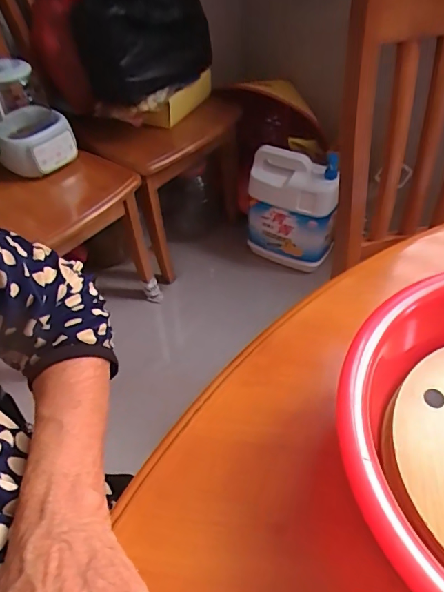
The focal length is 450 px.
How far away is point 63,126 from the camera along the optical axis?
1.12 meters

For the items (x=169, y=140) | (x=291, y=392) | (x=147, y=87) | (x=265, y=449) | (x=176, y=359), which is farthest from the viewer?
(x=176, y=359)

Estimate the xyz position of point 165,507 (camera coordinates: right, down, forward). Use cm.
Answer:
(-3.5, 13.0, 27.0)

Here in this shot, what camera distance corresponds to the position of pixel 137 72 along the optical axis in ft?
3.64

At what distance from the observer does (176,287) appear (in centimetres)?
149.6

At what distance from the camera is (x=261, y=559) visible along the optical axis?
24.7 centimetres

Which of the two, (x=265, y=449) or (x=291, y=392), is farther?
(x=291, y=392)

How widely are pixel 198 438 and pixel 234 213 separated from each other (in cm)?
131.2

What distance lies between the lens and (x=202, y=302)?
1.48m

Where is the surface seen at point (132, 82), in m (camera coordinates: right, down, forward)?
(-0.222, -0.526, 1.131)

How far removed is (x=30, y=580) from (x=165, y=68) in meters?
1.15

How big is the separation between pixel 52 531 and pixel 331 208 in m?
1.12

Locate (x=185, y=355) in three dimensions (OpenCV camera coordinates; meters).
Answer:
(-0.120, 0.195, 1.458)

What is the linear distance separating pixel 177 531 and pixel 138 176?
96.5 cm

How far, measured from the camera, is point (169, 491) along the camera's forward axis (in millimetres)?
276

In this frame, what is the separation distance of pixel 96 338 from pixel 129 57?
993 millimetres

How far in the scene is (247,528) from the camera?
0.26 m

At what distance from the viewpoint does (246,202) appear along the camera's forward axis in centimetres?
151.1

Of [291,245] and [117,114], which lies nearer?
[117,114]

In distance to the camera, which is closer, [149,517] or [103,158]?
[149,517]

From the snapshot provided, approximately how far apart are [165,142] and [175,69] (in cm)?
20.9

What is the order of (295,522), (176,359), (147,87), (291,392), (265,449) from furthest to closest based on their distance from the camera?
(176,359), (147,87), (291,392), (265,449), (295,522)

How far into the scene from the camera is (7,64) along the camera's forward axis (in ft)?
3.27
